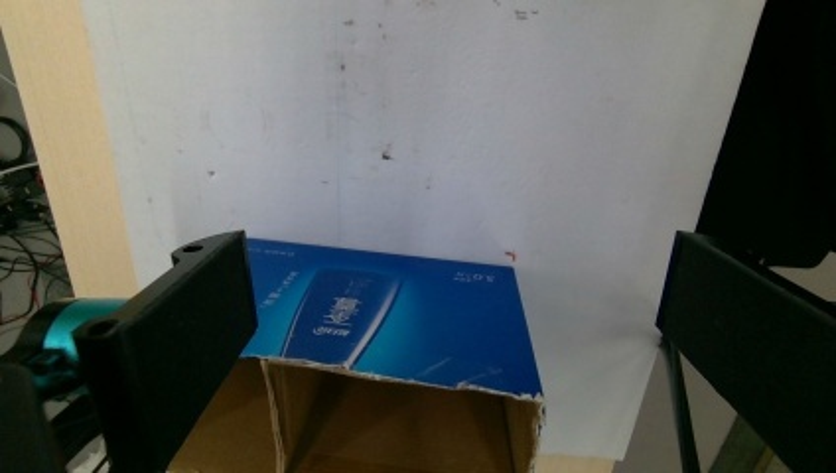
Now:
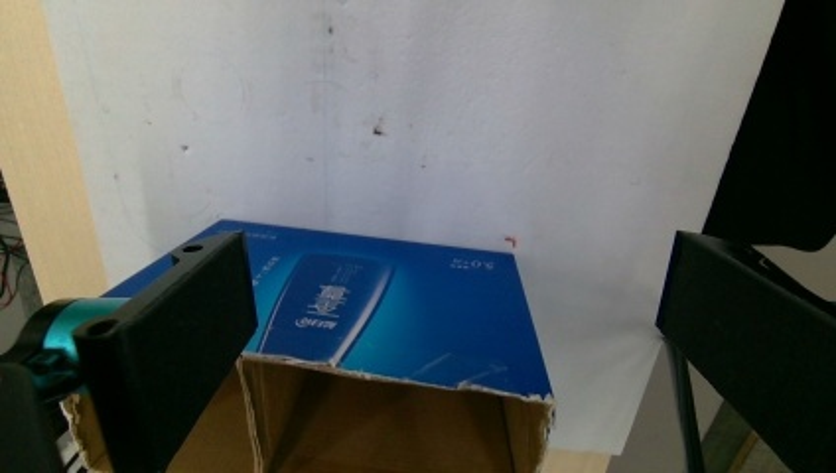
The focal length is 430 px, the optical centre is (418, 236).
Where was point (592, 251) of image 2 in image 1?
[587, 264]
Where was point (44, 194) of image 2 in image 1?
[85, 216]
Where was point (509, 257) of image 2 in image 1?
[509, 270]
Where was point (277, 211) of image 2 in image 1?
[294, 230]
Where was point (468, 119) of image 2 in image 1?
[468, 144]
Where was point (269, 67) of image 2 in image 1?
[287, 101]
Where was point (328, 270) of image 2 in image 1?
[342, 284]
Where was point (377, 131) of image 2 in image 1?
[385, 156]
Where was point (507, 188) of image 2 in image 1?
[506, 206]
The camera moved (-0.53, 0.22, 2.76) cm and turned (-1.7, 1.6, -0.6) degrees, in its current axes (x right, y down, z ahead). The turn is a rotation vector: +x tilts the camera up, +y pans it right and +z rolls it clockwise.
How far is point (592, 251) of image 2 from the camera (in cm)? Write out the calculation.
In image 1: (587, 264)
Lens distortion: small
With the camera's turn undone = (587, 264) rotated by (1.7, -1.6, 0.6) degrees = (573, 253)
Disparity in x = 573 − 592 = -19 px
Pixels from centre = 573 − 418 = 155 px
Depth = (focal length × move right − pixels from centre × move ahead) ÷ disparity = (430 × (-0.53) − 155 × 2.76) ÷ (-19) = (-227.9 − 427.8) ÷ (-19) = -655.7 ÷ (-19) = 34.5 cm
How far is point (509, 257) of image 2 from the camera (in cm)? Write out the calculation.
In image 1: (509, 270)
Lens distortion: small
With the camera's turn undone = (509, 270) rotated by (1.7, -1.6, 0.6) degrees = (496, 258)
Disparity in x = 496 − 509 = -13 px
Pixels from centre = 496 − 418 = 78 px
Depth = (focal length × move right − pixels from centre × move ahead) ÷ disparity = (430 × (-0.53) − 78 × 2.76) ÷ (-13) = (-227.9 − 215.28) ÷ (-13) = -443.18 ÷ (-13) = 34.1 cm
